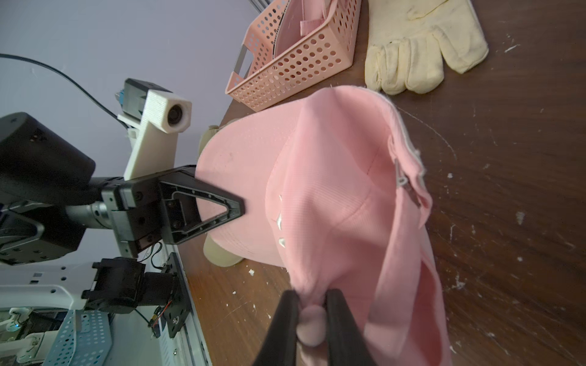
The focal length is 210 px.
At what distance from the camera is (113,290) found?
384 mm

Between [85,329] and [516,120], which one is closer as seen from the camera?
[516,120]

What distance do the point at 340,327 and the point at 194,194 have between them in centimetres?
17.4

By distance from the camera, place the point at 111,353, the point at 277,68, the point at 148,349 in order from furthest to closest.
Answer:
1. the point at 111,353
2. the point at 148,349
3. the point at 277,68

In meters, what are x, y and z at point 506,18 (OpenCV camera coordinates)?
(0.214, -0.163, 0.215)

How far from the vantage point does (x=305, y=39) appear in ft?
0.997

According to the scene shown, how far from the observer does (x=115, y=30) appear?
0.496m

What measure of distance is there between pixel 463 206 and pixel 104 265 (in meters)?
0.578

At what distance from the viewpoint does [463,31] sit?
0.228 m

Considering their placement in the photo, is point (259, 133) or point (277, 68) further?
point (277, 68)

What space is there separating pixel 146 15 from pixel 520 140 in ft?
2.537

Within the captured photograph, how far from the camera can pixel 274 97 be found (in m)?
0.446

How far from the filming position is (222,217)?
196 mm

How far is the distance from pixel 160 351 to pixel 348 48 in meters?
0.661

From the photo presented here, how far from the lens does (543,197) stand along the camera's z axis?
0.155 m

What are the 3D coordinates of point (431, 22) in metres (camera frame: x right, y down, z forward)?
(0.163, -0.191, 0.260)

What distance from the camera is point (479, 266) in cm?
16.5

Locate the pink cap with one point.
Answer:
(333, 206)
